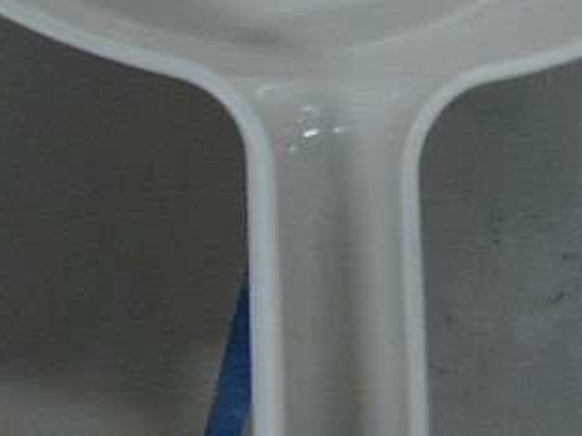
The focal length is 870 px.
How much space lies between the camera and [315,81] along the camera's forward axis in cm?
15.4

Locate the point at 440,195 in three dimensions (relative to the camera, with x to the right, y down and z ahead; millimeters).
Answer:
(40, -6, 235)

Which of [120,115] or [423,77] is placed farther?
[120,115]

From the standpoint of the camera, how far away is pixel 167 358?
0.231 meters

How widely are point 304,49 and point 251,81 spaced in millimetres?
47

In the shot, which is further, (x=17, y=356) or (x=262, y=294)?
(x=17, y=356)

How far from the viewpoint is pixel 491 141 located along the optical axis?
9.22 inches

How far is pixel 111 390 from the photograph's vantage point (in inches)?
9.07

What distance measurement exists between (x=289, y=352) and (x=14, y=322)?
0.350ft

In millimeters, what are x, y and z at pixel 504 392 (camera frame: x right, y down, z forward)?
(59, 48, 244)

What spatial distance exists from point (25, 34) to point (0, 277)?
0.063 meters

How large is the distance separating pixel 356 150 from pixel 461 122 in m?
0.089

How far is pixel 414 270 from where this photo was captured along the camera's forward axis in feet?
0.481

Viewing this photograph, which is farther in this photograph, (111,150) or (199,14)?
(111,150)

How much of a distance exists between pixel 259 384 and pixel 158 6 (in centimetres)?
9.2

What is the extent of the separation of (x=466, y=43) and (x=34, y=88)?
108 mm

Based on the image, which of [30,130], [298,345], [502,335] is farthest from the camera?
[502,335]

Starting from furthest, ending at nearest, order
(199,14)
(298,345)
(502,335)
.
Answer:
(502,335) → (199,14) → (298,345)

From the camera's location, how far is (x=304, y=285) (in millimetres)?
149

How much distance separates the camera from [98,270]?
0.741 ft

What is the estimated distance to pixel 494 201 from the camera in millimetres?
237

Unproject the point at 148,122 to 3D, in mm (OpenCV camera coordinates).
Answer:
(-37, -25, 222)

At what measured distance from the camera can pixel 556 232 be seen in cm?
24.0
